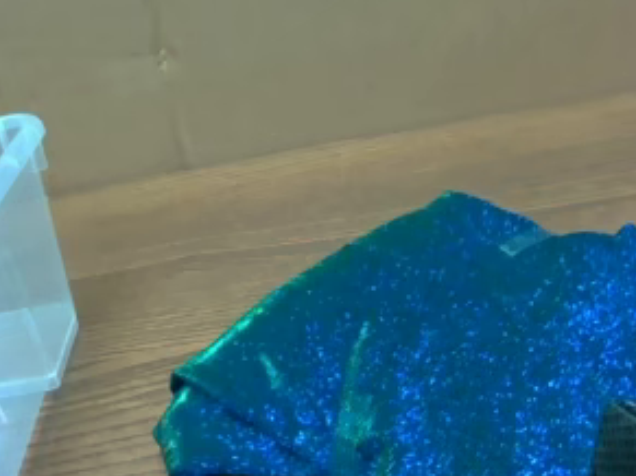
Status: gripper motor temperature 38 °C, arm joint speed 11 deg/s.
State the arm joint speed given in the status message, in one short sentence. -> The arm joint speed is 11 deg/s.
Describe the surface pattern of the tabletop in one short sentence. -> The tabletop has a brown wood-grain pattern.
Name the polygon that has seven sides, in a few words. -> A heptagon
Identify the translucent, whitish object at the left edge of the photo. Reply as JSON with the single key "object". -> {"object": "plastic bin"}
what is distance of the shiny blue-green cloth at pixel (468,374) to the camera
In inches, please. Just the number. -> 12.5
What's nearer the camera in this picture, the surface at (250,450) or the surface at (86,206)? -> surface at (250,450)
Find the depth of the surface at (475,280). In inches, please. Just the number. -> 14.4
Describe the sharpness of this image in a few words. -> Slightly soft and grainy
